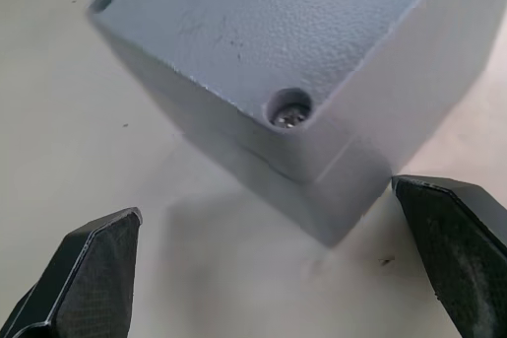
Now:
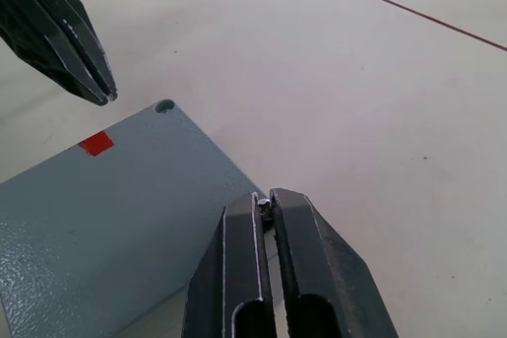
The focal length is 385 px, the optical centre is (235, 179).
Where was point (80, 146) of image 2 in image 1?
out of view
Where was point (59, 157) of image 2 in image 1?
out of view
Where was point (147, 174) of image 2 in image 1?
out of view
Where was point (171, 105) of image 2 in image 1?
out of view
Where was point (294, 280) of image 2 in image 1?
on the gripper
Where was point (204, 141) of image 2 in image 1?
out of view
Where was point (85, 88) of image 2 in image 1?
out of view
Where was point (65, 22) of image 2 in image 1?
out of view
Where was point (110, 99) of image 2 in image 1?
out of view
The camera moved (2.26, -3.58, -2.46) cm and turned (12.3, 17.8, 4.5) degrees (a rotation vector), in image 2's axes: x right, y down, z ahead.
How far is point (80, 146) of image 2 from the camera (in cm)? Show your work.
In image 1: out of view, so can't triangulate
Depth by eye ≈ 13.2 cm
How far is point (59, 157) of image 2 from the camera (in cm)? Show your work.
In image 1: out of view, so can't triangulate
Depth by eye ≈ 13.0 cm
